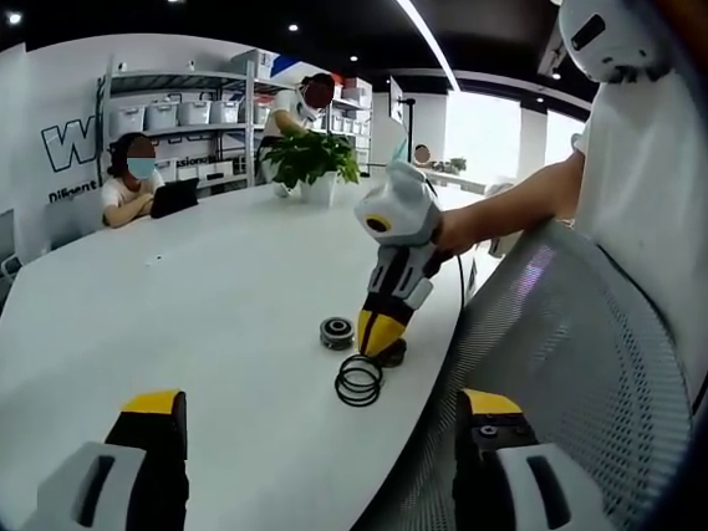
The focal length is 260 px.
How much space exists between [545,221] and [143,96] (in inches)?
124.77

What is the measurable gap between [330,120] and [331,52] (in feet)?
5.055

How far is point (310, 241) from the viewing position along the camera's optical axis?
2.016 feet

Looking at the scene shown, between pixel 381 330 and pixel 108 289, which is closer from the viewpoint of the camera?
pixel 381 330

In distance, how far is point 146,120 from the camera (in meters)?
1.411

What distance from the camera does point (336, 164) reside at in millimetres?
920

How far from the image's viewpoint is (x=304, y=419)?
0.679 ft

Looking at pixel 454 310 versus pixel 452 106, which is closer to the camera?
pixel 454 310

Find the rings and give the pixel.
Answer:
(358, 381)

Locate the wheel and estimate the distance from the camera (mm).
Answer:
(337,333), 297 mm

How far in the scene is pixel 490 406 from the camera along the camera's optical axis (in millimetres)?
88

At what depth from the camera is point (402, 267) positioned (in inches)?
11.69

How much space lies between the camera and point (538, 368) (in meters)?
0.154

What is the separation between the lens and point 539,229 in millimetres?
298

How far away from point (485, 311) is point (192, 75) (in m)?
2.774

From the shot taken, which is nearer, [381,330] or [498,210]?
[381,330]

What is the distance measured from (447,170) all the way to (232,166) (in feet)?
11.445

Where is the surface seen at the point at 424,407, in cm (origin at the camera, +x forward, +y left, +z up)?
(23.3, -7.5, -14.2)

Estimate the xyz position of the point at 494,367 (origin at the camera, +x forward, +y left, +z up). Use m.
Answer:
(0.224, -0.144, -0.100)
